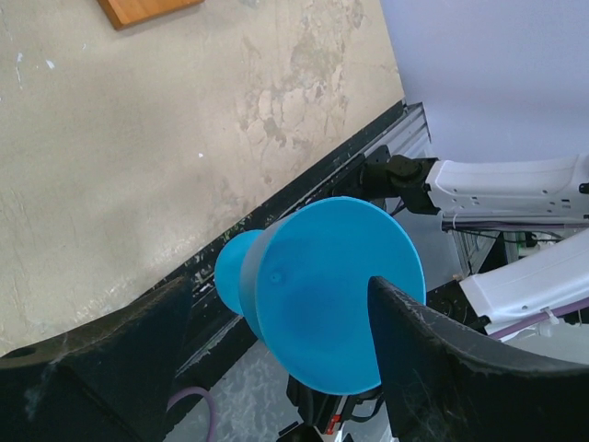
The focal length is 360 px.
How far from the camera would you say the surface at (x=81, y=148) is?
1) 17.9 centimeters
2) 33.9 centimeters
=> 2
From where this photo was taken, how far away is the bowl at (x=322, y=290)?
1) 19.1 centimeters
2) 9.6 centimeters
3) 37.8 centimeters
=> 1
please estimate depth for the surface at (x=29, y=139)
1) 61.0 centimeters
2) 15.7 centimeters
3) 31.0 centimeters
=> 3
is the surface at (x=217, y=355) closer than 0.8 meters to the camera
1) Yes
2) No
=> 1
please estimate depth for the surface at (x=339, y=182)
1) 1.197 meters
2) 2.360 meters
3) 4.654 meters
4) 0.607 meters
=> 4
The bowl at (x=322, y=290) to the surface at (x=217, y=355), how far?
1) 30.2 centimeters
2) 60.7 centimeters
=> 1
